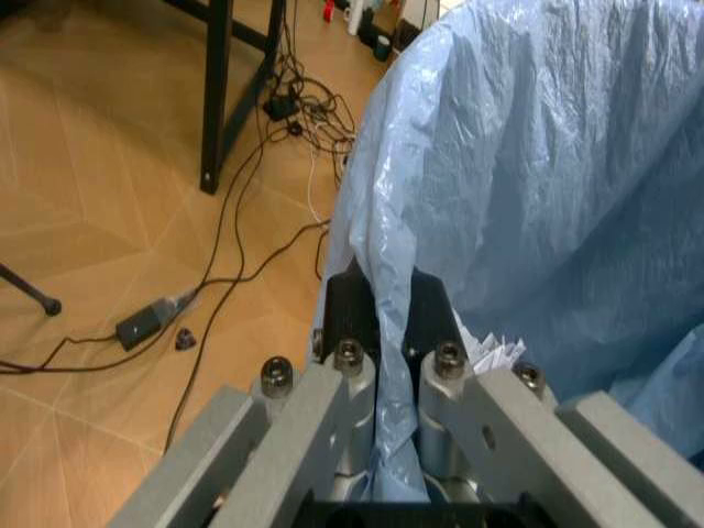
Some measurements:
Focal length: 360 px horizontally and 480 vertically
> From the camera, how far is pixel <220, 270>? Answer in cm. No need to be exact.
Approximately 111 cm.
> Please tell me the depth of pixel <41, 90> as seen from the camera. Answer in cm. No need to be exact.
Approximately 122 cm.
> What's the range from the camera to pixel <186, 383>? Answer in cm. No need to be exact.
Approximately 90 cm.
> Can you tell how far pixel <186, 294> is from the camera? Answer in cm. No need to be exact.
Approximately 102 cm.
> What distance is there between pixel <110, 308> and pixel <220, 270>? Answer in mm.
Approximately 297 mm.
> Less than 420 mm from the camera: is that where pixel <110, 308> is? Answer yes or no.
No.
